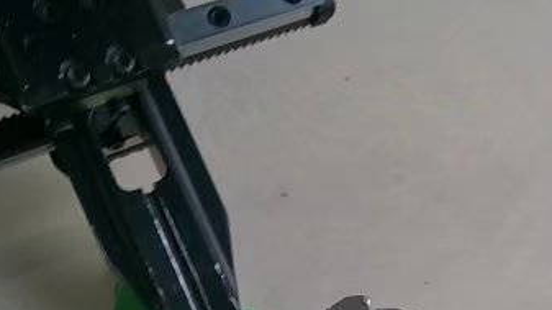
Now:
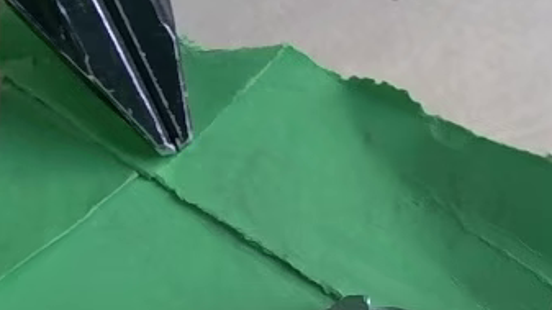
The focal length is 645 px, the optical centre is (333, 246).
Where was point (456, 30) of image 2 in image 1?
out of view
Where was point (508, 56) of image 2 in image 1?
out of view
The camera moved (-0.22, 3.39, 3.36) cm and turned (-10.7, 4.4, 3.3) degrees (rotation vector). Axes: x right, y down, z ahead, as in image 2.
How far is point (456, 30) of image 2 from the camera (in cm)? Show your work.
Same point in image 1: out of view, so can't triangulate
Depth by eye ~ 14.7 cm
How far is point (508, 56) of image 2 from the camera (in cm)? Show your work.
Same point in image 1: out of view, so can't triangulate
Depth by eye ~ 14.3 cm
